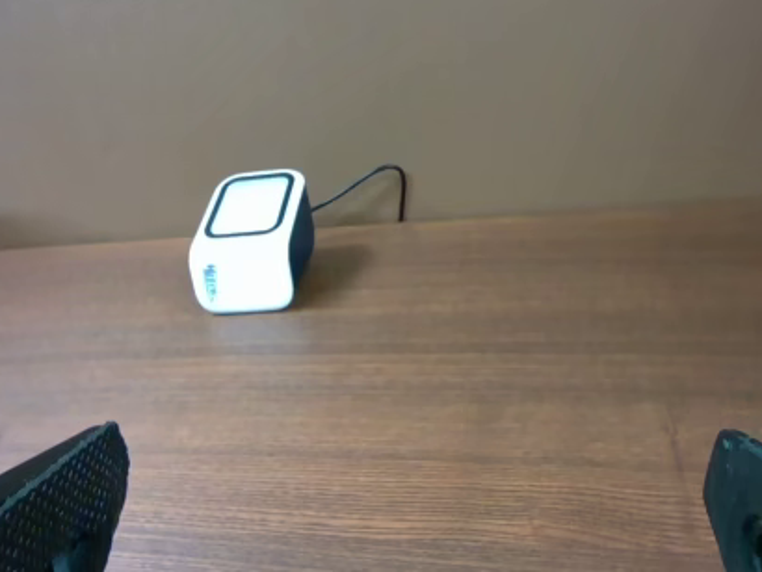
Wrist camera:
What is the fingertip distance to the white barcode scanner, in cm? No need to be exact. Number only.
43
